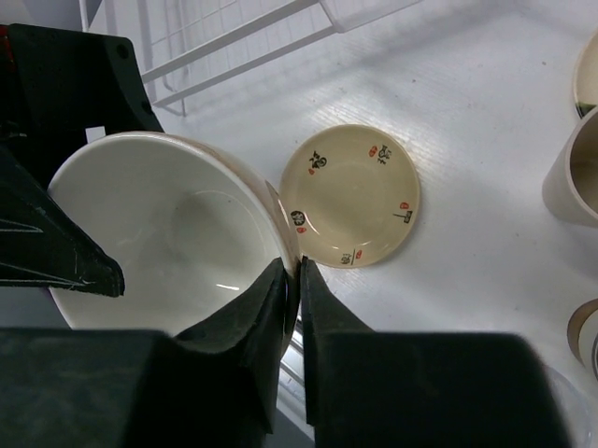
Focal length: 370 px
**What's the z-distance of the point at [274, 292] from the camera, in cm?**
11.5 cm

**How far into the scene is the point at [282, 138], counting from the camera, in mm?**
439 mm

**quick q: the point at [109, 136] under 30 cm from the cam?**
yes

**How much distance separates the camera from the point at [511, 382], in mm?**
31 mm

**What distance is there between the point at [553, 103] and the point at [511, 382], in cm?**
39.1 cm

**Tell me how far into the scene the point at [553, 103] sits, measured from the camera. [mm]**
336 mm

